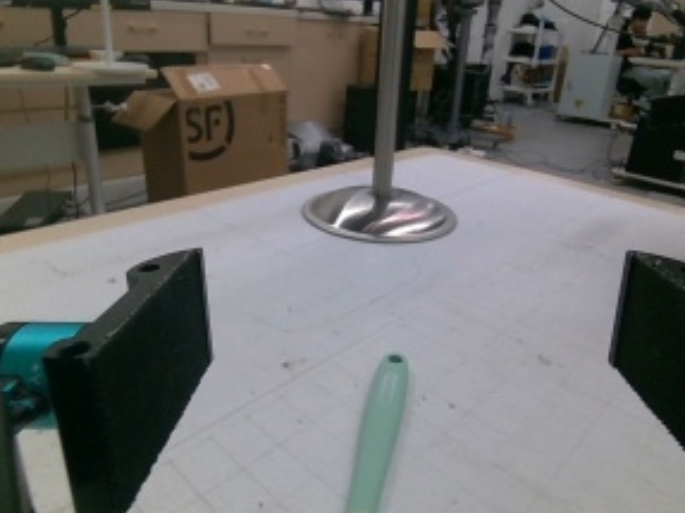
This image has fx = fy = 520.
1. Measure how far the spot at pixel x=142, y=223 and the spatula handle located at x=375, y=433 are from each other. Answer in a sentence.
The segment joining the spot at pixel x=142, y=223 and the spatula handle located at x=375, y=433 has a length of 31.6 cm.
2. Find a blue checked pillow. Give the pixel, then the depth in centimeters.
I don't see a blue checked pillow.
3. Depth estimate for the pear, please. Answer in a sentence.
I can't see the pear here.
